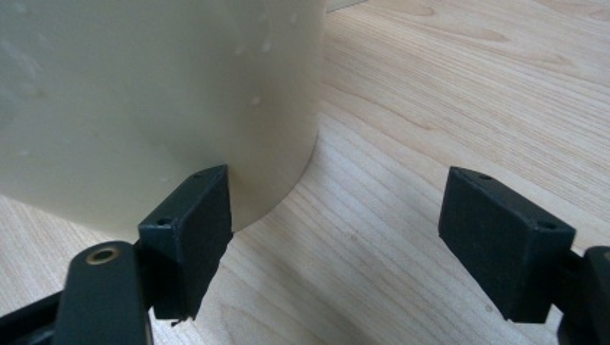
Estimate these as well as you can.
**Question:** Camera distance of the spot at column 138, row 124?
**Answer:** ~8.2 cm

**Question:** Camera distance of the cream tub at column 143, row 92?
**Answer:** ~7.6 cm

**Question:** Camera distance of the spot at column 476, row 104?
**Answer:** ~17.2 cm

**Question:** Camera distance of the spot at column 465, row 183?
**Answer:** ~8.4 cm

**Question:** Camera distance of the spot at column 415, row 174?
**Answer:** ~15.1 cm

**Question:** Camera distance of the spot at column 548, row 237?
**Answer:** ~6.2 cm

